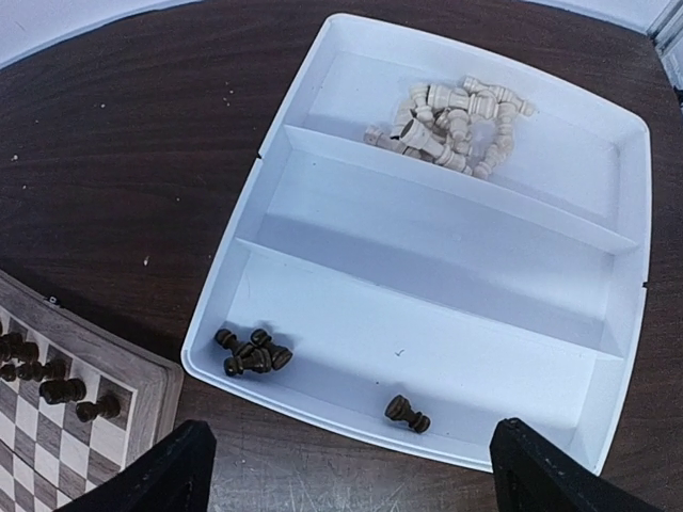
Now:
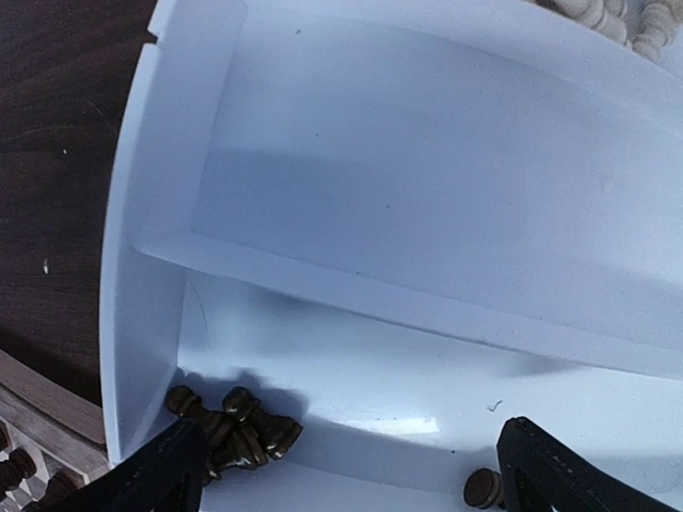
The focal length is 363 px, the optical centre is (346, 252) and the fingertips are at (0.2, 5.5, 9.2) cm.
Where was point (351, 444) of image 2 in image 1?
[319, 372]
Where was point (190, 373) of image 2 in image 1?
[232, 323]
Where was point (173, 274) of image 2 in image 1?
[241, 263]
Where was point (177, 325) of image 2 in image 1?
[233, 295]
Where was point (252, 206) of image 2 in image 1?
[283, 238]
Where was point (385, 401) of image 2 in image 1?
[340, 344]
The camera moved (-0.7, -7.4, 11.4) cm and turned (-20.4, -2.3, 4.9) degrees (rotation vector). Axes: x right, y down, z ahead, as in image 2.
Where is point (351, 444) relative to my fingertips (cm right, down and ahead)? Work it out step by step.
Match in image 1: (319, 372)
Lens distortion: noticeable, but triangulation still works here
With the camera's turn undone = (319, 372) rotated by (20.4, 2.3, -4.9) degrees = (339, 240)
Shift in y = 240 - 444 = -204 px
Pixels from centre = 240 - 252 = -12 px
Depth = (focal length * move down - pixels from centre * move ahead) / shift = (363 * (-7.4) - (-12) * 11.4) / (-204) = (-2686.2 - (-136.8)) / (-204) = -2549.4 / (-204) = 12.5 cm
Right of the camera ~ 0.2 cm
Down from the camera ~ 7.3 cm
From the fingertips = (right, down, depth) - fingertips = (0.2, 7.3, 12.5) - (0.2, 5.5, 9.2) = (0.0, 1.8, 3.3) cm
Would the fingertips close on that exact spot? no
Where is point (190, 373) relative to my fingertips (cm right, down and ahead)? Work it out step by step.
Match in image 1: (232, 323)
Lens distortion: noticeable, but triangulation still works here
With the camera's turn undone = (232, 323) rotated by (20.4, 2.3, -4.9) degrees = (250, 201)
Shift in y = 201 - 373 = -172 px
Pixels from centre = 201 - 252 = -51 px
Depth = (focal length * move down - pixels from centre * move ahead) / shift = (363 * (-7.4) - (-51) * 11.4) / (-172) = (-2686.2 - (-581.4)) / (-172) = -2104.8 / (-172) = 12.2 cm
Right of the camera ~ -5.9 cm
Down from the camera ~ 4.6 cm
From the fingertips = (right, down, depth) - fingertips = (-5.9, 4.6, 12.2) - (0.2, 5.5, 9.2) = (-6.1, -0.9, 3.0) cm
Would the fingertips close on that exact spot? no
